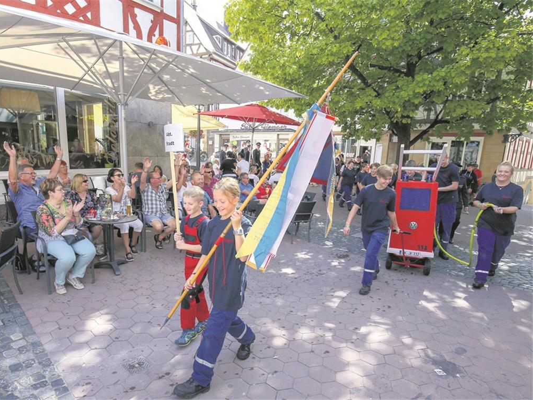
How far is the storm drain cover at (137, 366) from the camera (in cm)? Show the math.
Opposite edges: (125, 370), (147, 360)
Physical span ≈ 21.7 cm
Apparent span = √((147 − 125)² + (370 − 360)²) = 24 px
Focal length ≈ 320 px
Depth = focal length × physical span ÷ apparent span = 320 × 21.7 ÷ 24 = 289.3 cm
